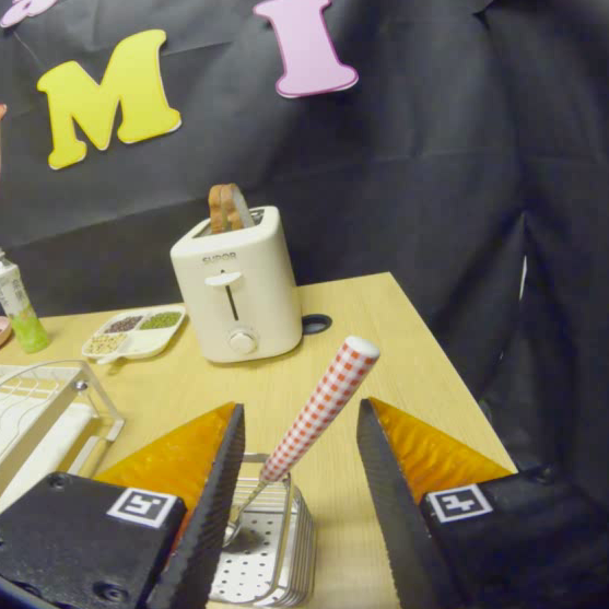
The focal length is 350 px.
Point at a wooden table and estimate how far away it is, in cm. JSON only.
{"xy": [379, 325], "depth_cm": 47.4}
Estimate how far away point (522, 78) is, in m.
0.528
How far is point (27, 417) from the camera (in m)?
0.286
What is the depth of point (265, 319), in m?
0.399
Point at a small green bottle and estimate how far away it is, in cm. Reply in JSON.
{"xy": [16, 302], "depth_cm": 46.9}
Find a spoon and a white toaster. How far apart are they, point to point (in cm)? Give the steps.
Spoon: pixel (319, 408), depth ≈ 11.7 cm
White toaster: pixel (237, 299), depth ≈ 38.4 cm
Difference across the image ≈ 8.0 cm
Depth difference = 38.4 − 11.7 = 26.7 cm
Distance = √(difference across the image² + depth difference²) = √(8.0² + 26.7²) = 27.9 cm
